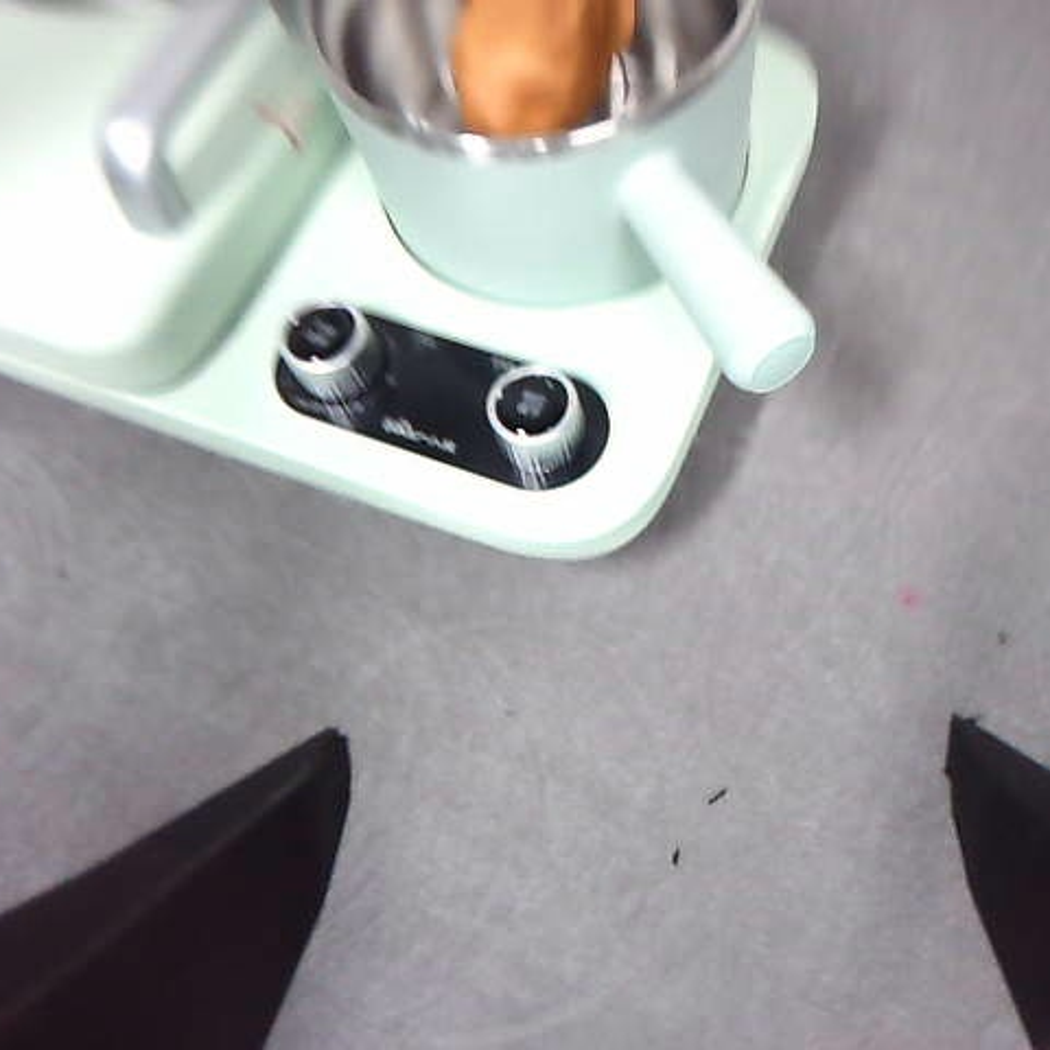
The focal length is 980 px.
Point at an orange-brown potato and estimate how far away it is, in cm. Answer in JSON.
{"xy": [530, 60], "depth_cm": 33.4}
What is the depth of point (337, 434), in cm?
36.8
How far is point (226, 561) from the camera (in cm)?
41.0
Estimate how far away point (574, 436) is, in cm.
35.3
